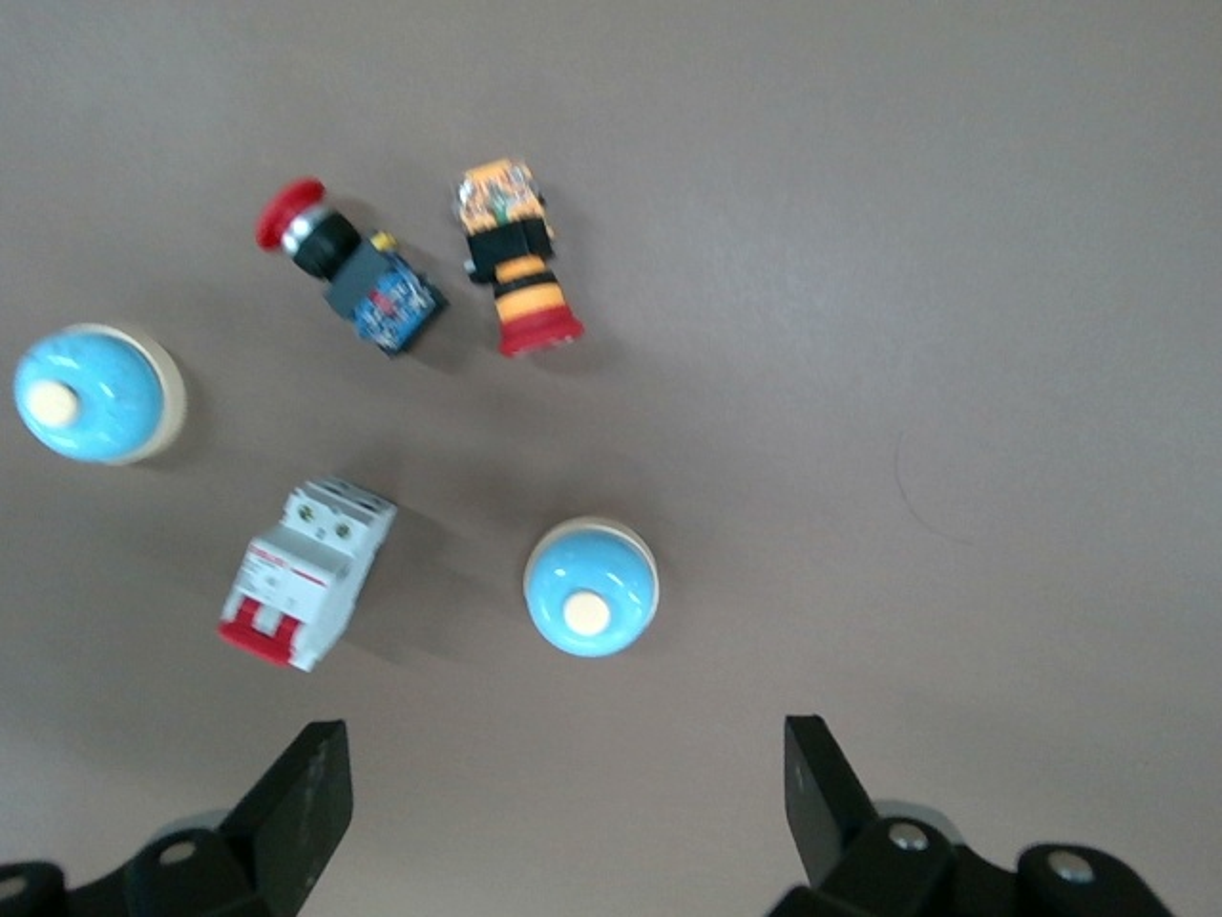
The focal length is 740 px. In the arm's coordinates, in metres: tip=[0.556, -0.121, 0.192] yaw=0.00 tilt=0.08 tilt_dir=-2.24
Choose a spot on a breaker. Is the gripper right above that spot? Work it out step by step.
Breaker: at (300, 572)
Where the gripper would land: (606, 518)
Gap right in the picture ~ -0.122 m
Gap up in the picture ~ -0.007 m
Picture right, in the arm's axes = (cos(yaw), sin(yaw)) = (cos(0.00), sin(0.00)) = (1.000, 0.000)
Picture up, in the arm's axes = (-sin(yaw), cos(yaw)) = (0.000, 1.000)
Move = gap right * picture right + gap up * picture up = -0.122 * (1.000, 0.000) + (-0.007) * (0.000, 1.000) = (-0.122, -0.007) m
Goal = tip + move = (0.556, -0.121) + (-0.122, -0.007) = (0.434, -0.128) m
Length of the move = sqrt((-0.122)**2 + (-0.007)**2) = 0.122 m
Lined up (within 0.02 m)? 0.122 >= 0.02, so no
